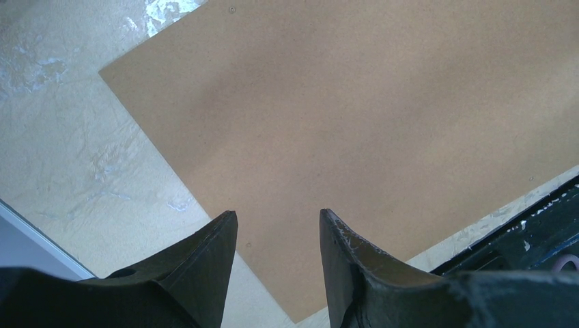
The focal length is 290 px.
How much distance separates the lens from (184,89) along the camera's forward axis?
0.232 meters

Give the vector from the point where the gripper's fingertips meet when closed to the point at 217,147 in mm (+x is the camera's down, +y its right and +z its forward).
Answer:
(-42, -58, 103)

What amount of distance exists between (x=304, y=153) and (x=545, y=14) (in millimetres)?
241

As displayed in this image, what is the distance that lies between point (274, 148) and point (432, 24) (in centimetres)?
17.0

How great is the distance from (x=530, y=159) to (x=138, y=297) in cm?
36.4

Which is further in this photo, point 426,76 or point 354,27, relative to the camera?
point 426,76

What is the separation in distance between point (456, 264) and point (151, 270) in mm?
348

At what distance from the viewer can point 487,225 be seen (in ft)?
1.050

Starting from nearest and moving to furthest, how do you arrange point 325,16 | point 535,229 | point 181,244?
point 181,244
point 325,16
point 535,229

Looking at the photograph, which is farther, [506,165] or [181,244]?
[506,165]

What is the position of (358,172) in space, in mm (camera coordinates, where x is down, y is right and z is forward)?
(5, 60, 276)

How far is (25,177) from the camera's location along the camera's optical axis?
9.43 inches

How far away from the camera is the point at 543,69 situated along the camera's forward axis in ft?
0.877

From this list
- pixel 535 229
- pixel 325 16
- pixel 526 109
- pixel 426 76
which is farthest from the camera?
pixel 535 229

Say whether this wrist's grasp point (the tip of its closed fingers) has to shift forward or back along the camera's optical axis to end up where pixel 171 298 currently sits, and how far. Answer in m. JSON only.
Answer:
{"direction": "back", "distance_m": 0.083}

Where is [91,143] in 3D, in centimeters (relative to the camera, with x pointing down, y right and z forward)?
(-1.9, -16.6, 23.8)

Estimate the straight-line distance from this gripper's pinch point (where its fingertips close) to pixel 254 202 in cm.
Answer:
12.7

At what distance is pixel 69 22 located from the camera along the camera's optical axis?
212mm

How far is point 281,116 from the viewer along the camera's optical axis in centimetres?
25.1

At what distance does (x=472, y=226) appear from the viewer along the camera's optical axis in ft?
1.042

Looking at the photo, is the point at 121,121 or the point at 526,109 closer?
the point at 121,121

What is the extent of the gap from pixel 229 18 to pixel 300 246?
8.33 inches

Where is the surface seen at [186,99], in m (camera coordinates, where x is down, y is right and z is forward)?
(-0.054, -0.086, 0.235)

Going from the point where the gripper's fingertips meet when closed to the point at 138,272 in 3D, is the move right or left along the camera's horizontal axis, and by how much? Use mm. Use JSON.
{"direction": "left", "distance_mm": 31}

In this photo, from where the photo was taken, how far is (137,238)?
26.9 centimetres

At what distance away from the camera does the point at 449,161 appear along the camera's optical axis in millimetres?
285
